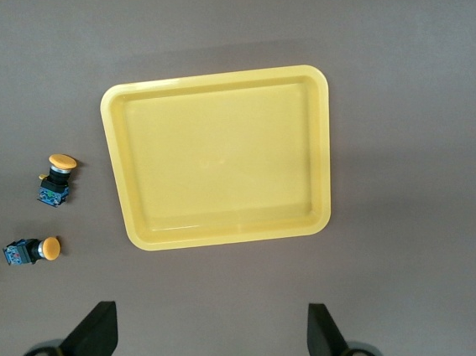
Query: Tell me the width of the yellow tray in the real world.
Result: Around 336 mm.
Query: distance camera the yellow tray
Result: Around 468 mm.
